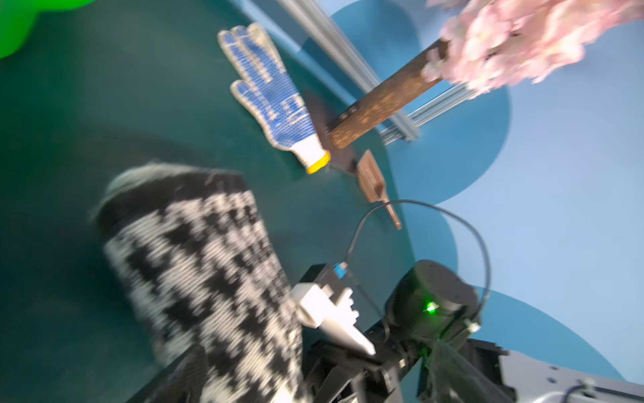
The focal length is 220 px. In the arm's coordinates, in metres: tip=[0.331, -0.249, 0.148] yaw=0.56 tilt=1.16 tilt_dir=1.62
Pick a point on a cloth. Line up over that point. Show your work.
Cloth: pixel (191, 255)
Where the gripper would land: (189, 338)
Offset right in the picture ≈ -0.042 m
Offset up in the picture ≈ 0.035 m
Picture right, in the arm's axes = (cos(yaw), sin(yaw)) = (cos(0.56), sin(0.56)) = (0.847, 0.531)
Picture up, in the arm's axes = (-sin(yaw), cos(yaw)) = (-0.531, 0.847)
Move = offset right × picture right + offset up × picture up = -0.042 × (0.847, 0.531) + 0.035 × (-0.531, 0.847) = (-0.054, 0.007) m
Target = tip + move = (0.331, -0.249) + (-0.054, 0.007) = (0.277, -0.242) m
Length of the move = √((-0.054)² + 0.007²) = 0.054 m
Lined up already (within 0.02 m)? 0.054 ≥ 0.02, so no
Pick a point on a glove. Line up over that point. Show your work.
Glove: pixel (267, 93)
Where the gripper would land: (189, 338)
Offset right in the picture ≈ 0.028 m
Offset up in the picture ≈ 0.278 m
Picture right, in the arm's axes = (cos(yaw), sin(yaw)) = (cos(0.56), sin(0.56)) = (0.847, 0.531)
Picture up, in the arm's axes = (-sin(yaw), cos(yaw)) = (-0.531, 0.847)
Move = offset right × picture right + offset up × picture up = 0.028 × (0.847, 0.531) + 0.278 × (-0.531, 0.847) = (-0.124, 0.250) m
Target = tip + move = (0.331, -0.249) + (-0.124, 0.250) = (0.207, 0.001) m
Length of the move = √((-0.124)² + 0.250²) = 0.279 m
Lined up already (within 0.02 m)? 0.279 ≥ 0.02, so no
